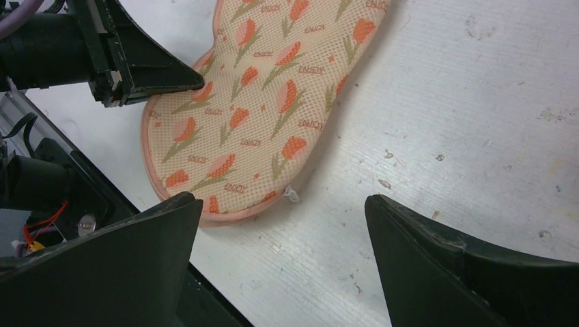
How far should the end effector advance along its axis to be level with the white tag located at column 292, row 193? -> 6.1 centimetres
